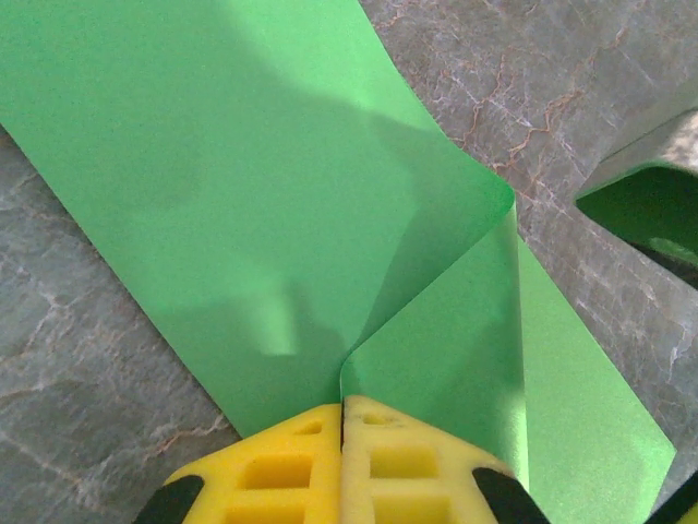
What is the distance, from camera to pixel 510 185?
0.453 ft

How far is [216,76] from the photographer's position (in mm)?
102

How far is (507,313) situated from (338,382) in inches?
2.07

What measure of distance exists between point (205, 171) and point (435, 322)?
66mm

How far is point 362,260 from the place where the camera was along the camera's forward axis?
0.106 m

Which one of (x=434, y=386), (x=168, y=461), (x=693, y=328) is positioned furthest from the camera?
(x=693, y=328)

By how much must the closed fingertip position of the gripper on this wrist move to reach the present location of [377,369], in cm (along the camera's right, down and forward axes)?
(0.7, -1.0, 0.6)

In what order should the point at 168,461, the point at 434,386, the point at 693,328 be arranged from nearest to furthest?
the point at 168,461
the point at 434,386
the point at 693,328

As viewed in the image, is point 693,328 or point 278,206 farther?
point 693,328

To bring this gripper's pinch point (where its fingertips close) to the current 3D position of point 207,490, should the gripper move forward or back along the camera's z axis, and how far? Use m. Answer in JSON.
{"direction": "back", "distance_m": 0.035}

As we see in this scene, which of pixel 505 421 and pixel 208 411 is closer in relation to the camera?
pixel 208 411

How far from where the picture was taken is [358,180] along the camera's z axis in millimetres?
111

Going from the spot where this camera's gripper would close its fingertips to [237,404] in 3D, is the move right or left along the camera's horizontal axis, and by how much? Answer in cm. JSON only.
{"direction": "left", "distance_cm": 2.3}

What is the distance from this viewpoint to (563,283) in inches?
5.34

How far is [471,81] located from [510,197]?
0.044m

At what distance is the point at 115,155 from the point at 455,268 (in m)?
0.085

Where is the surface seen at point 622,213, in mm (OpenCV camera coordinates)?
(57, -10, 86)

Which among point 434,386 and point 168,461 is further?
point 434,386

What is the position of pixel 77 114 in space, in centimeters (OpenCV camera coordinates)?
(-5.6, -3.1, 8.9)

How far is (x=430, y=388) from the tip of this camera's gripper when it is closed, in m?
0.022

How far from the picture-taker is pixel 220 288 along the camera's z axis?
3.59 inches

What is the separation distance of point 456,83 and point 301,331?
9.8 centimetres

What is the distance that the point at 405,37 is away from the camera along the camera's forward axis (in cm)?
13.6

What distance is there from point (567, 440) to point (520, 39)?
0.459ft

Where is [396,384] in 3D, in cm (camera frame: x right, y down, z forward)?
(1.2, 2.8, 10.0)

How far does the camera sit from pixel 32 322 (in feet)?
0.258

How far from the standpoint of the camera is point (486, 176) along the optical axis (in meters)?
0.130
